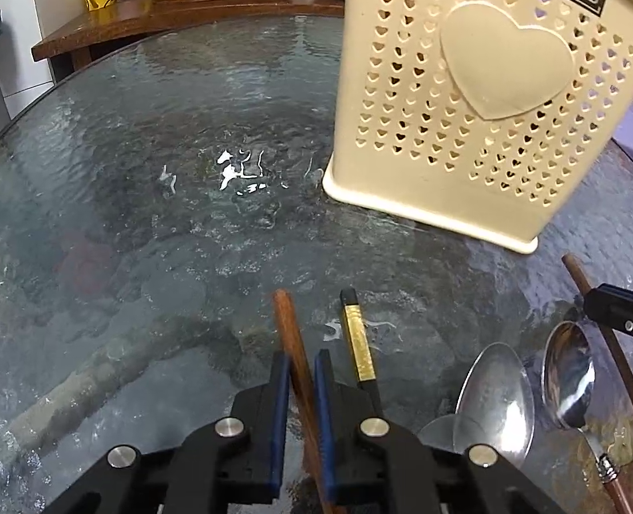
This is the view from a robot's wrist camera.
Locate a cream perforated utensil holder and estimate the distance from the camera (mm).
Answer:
(477, 84), 122 millimeters
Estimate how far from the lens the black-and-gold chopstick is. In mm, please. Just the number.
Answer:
135
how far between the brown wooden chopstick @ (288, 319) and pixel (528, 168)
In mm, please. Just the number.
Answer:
136
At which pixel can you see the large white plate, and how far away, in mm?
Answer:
can't see any large white plate
